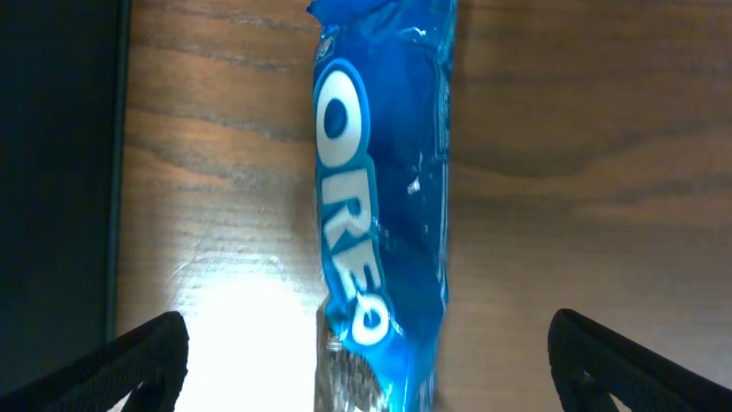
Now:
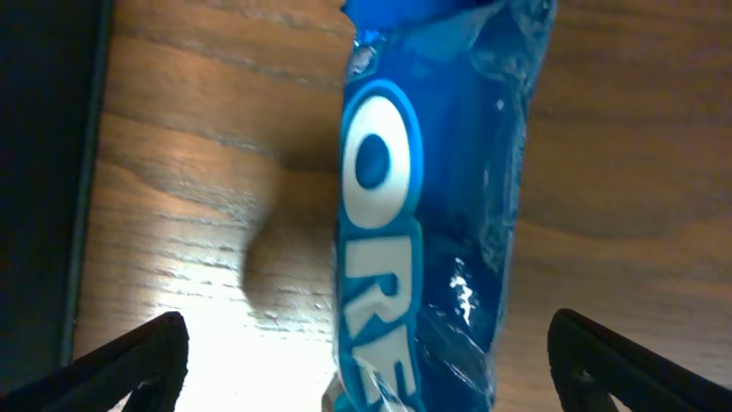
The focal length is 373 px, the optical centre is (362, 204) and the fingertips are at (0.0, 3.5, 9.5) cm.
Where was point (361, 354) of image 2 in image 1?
[338, 261]
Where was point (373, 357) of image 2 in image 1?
[347, 261]
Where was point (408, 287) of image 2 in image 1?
[367, 206]
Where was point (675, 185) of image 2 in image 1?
[586, 129]
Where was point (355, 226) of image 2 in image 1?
[326, 166]
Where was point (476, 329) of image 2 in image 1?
[424, 233]
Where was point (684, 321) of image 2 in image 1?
[607, 240]
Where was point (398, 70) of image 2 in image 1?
[349, 49]
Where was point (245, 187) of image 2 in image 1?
[244, 157]
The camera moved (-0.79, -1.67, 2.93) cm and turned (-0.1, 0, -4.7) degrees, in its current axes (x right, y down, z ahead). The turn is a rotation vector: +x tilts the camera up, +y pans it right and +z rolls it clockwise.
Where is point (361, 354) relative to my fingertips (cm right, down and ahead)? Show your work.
Same point in image 1: (338, 261)
Lens distortion: small
Corrected for the turn = (338, 261) rotated by (0.1, 0, 4.7) degrees = (333, 258)
Disparity in y = 258 - 354 = -96 px
Pixels from centre = 258 - 204 = 54 px
Depth = (focal length * move down - pixels from centre * move ahead) / disparity = (373 * (-1.67) - 54 * 2.93) / (-96) = (-622.91 - 158.22) / (-96) = -781.13 / (-96) = 8.1 cm
Right of the camera = (x - centre x) * depth / focal length = (361 - 362) * 8.1 / 373 = 0.0 cm
Down from the camera = (y - centre y) * depth / focal length = (354 - 204) * 8.1 / 373 = 3.3 cm
From the fingertips = (right, down, depth) - fingertips = (0.0, 3.3, 8.1) - (0.0, 3.5, 9.5) = (0.0, -0.2, -1.4) cm
Between the fingers? yes
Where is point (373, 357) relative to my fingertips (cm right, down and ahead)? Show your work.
Same point in image 1: (347, 261)
Lens distortion: small
Corrected for the turn = (347, 261) rotated by (0.1, 0, 4.7) degrees = (342, 259)
Disparity in y = 259 - 357 = -98 px
Pixels from centre = 259 - 204 = 55 px
Depth = (focal length * move down - pixels from centre * move ahead) / disparity = (373 * (-1.67) - 55 * 2.93) / (-98) = (-622.91 - 161.15) / (-98) = -784.06 / (-98) = 8.0 cm
Right of the camera = (x - centre x) * depth / focal length = (373 - 362) * 8.0 / 373 = 0.2 cm
Down from the camera = (y - centre y) * depth / focal length = (357 - 204) * 8.0 / 373 = 3.3 cm
From the fingertips = (right, down, depth) - fingertips = (0.2, 3.3, 8.0) - (0.0, 3.5, 9.5) = (0.2, -0.2, -1.5) cm
Between the fingers? yes
